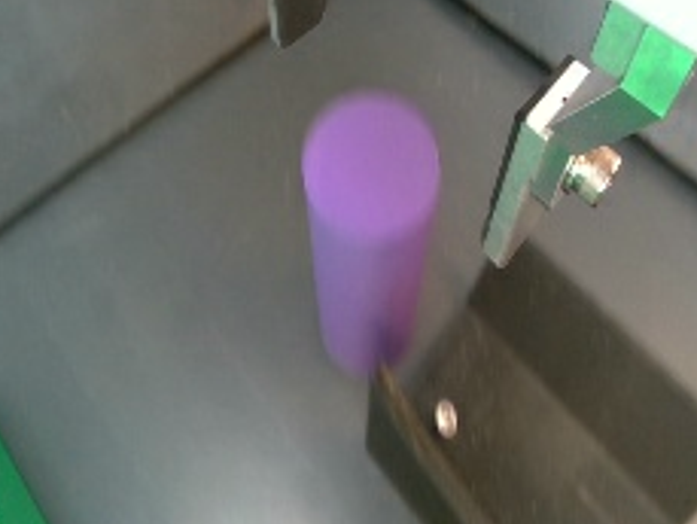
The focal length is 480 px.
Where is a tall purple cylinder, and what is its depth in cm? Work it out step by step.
Location: (369, 159)
Edge pixels: (311, 233), (427, 233)
Apparent size = 427 - 311 = 116 px
True size ~ 4.2 cm
Distance = focal length * true size / apparent size = 480 * 4.2 / 116 = 17.4 cm
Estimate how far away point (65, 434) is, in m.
0.227
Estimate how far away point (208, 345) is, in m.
0.248
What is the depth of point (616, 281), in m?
0.267
